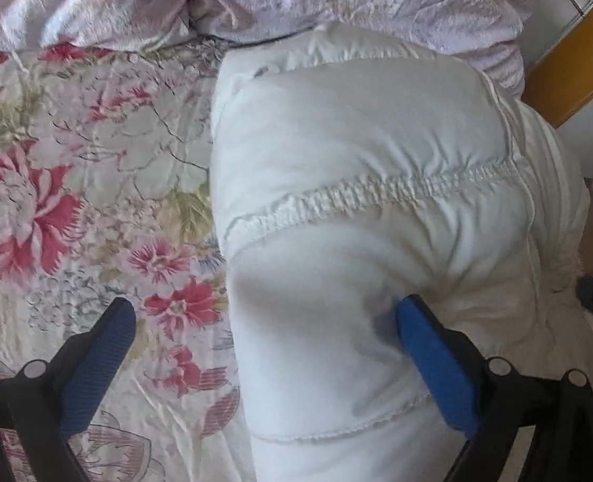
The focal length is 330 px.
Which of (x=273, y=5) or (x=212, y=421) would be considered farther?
(x=273, y=5)

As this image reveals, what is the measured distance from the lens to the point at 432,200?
0.12 meters

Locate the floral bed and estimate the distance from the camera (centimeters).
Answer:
[6, 184], 15.9 centimeters

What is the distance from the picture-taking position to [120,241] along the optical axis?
18.3 cm

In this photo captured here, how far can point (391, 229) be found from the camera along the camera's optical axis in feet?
0.39

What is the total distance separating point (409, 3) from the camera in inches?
10.77

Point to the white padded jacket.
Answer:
[375,210]

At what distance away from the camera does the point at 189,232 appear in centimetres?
20.2

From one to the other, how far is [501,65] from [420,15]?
0.19m

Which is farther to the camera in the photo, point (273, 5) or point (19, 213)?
point (273, 5)

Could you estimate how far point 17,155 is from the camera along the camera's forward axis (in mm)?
168

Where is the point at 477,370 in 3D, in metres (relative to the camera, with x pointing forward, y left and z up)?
(0.072, -0.049, -0.036)

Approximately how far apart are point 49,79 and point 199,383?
0.27m

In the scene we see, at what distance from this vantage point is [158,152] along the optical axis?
21.1cm

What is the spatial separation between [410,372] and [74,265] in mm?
190

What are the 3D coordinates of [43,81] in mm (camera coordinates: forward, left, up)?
(190, 217, 134)

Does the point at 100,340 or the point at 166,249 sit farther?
the point at 166,249

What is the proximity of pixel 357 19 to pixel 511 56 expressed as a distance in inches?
11.87

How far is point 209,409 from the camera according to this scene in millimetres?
170
